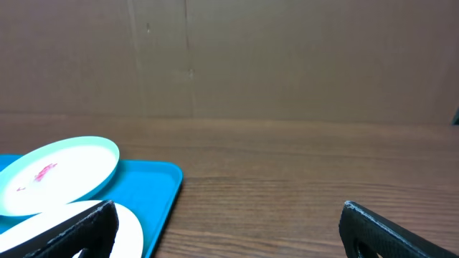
How far the fingers are from the white plate at (130, 233)? Measure in cm. Round it. Say it as you would aloud. Answer: Twenty-four centimetres
Would you say the light blue plate at (61, 172) is less than 90 centimetres from the gripper's fingertips? Write 1 for yes and 0 for no. Answer: 1
What forward advance puts the fingertips level with the tray at (154, 189)? Measure in cm. Round it. Say it as you would aloud. Answer: Twenty-three centimetres
How far laterally do the gripper fingers have to travel to be aligned with the tray at (154, 189)? Measure in cm. Round it. Say it as you would aloud. Answer: Left: twelve centimetres
